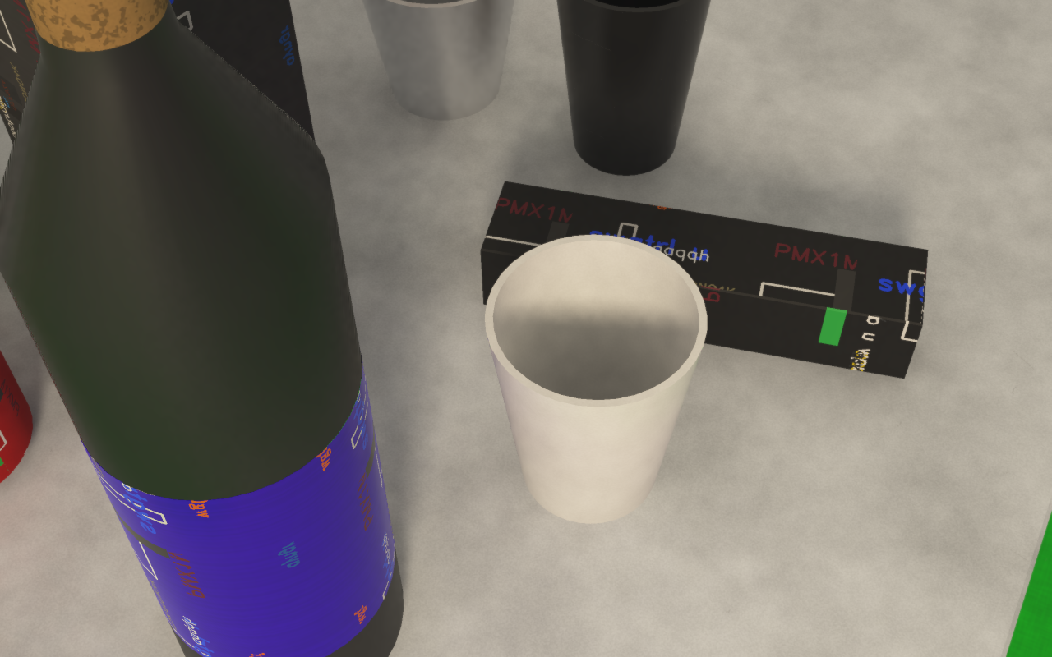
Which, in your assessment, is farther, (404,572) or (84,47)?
(404,572)

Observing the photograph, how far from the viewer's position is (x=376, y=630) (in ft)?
1.637

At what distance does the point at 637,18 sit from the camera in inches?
23.42

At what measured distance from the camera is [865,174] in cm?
68.4

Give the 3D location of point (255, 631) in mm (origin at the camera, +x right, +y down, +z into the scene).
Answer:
(-91, 102, 453)

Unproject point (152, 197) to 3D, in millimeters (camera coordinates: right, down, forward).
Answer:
(-87, -31, 315)

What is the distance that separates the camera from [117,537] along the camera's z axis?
0.558 m

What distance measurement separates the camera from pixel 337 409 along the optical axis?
395 millimetres

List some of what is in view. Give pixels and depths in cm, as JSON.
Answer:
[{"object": "box", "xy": [745, 275], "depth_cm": 59.1}]

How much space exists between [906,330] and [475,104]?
26.0 cm

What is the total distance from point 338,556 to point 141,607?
138 mm

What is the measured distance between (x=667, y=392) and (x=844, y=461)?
133 millimetres

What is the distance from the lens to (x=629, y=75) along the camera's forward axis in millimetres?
625

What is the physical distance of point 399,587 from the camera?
0.520 metres

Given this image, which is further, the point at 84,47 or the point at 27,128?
the point at 27,128

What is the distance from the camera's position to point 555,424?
19.34 inches

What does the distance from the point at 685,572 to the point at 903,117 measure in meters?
0.299

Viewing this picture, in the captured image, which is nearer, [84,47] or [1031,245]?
[84,47]
